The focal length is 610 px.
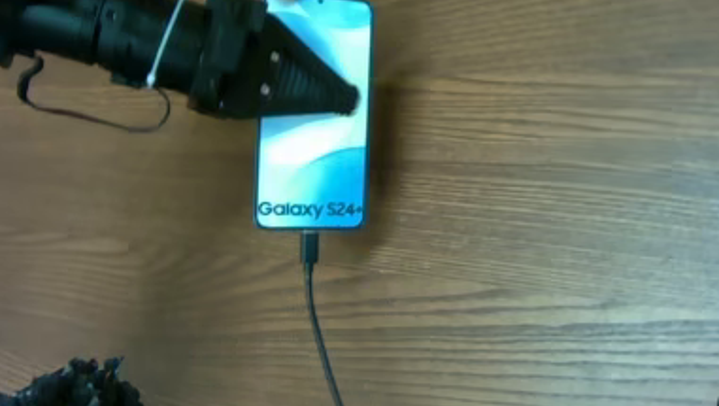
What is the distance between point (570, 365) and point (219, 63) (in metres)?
0.285

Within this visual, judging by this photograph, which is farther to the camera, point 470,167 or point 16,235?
point 16,235

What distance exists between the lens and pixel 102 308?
0.601 m

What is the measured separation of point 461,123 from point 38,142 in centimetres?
50.2

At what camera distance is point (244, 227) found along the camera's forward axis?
0.545 meters

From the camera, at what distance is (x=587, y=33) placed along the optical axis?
1.433 feet

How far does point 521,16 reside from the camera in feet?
1.534

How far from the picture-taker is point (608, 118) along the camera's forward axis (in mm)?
413

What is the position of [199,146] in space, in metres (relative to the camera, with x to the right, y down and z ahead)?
(-0.150, -0.054, 0.596)

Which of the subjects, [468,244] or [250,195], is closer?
[468,244]

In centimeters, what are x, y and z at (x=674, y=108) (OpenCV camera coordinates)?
(21.4, -6.4, 39.3)

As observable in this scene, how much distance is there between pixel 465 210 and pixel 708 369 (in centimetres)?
18.9

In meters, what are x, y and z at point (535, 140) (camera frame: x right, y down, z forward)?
(0.129, -0.046, 0.436)

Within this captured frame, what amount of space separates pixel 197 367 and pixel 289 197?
0.199m

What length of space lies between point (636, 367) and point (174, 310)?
38.2 cm

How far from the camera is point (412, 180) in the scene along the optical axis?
1.566 ft

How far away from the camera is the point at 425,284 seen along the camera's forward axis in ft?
1.477

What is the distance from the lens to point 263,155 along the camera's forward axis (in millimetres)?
416

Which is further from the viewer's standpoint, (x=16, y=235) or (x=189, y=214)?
(x=16, y=235)

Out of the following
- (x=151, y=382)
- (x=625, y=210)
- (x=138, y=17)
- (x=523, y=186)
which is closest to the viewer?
(x=138, y=17)

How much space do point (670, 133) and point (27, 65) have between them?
0.731 m

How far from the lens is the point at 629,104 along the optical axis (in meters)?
0.409

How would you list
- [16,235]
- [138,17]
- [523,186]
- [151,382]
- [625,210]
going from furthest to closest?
[16,235], [151,382], [523,186], [625,210], [138,17]
